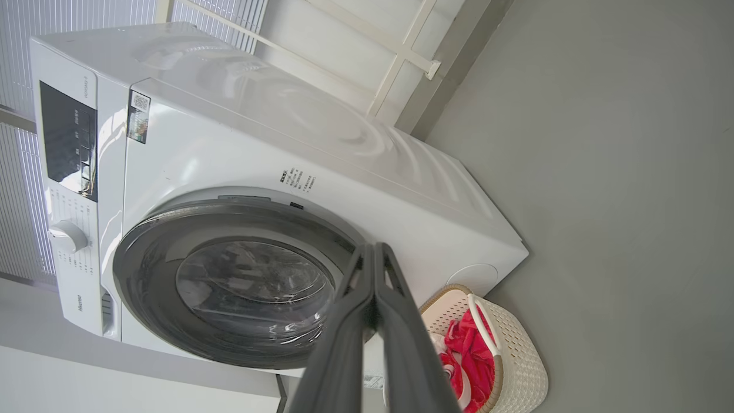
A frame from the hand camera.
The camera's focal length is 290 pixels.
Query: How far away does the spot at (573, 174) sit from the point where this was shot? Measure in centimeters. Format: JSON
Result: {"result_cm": 53.6}
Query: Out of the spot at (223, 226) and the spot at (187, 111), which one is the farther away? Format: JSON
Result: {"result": "spot at (223, 226)"}
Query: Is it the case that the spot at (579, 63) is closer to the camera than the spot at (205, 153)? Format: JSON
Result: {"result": false}
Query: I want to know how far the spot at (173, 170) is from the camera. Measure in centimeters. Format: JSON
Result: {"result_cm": 39.9}
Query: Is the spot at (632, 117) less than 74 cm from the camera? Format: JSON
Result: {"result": true}
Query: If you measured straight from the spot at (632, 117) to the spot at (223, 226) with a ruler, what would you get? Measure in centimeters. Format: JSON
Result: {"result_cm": 67.3}
